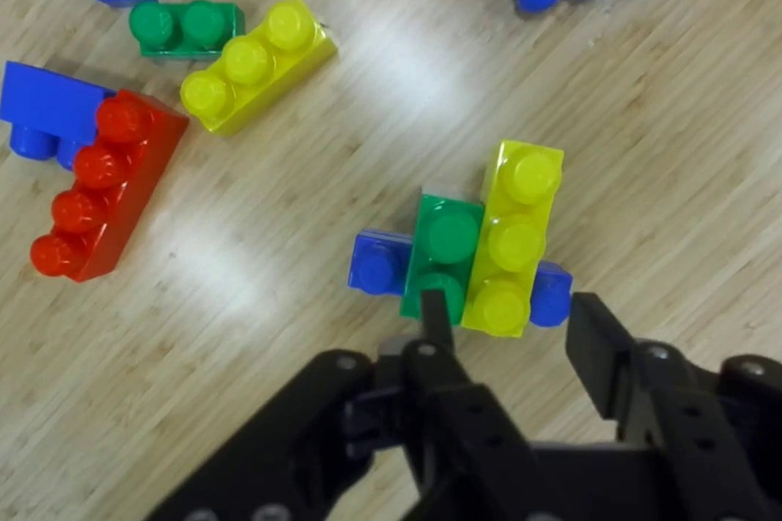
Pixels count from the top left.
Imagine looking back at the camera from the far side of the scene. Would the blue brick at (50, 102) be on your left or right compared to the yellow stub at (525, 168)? Right.
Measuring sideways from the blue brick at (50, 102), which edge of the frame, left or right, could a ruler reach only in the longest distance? Right.
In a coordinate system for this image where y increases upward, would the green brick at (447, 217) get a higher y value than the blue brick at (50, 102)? No.
